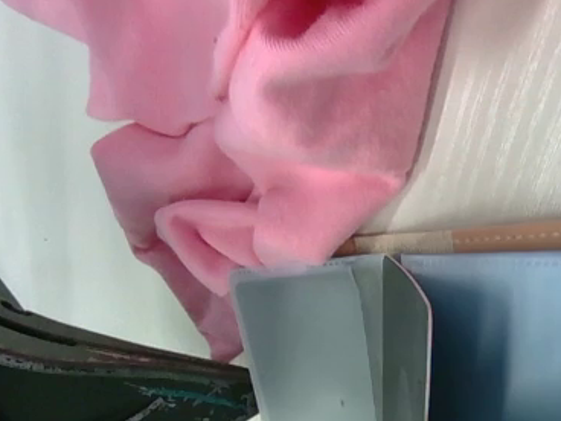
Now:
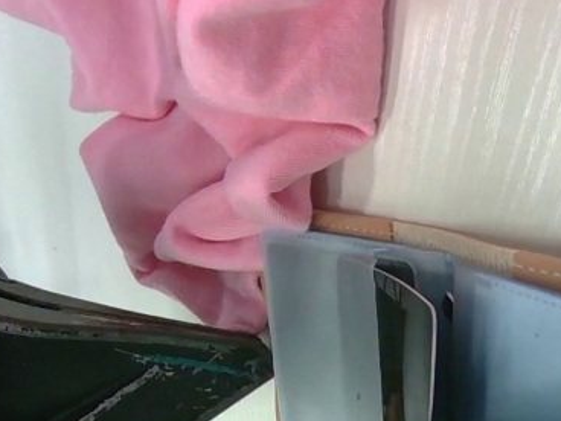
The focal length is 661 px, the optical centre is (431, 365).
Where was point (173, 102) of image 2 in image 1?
[194, 124]
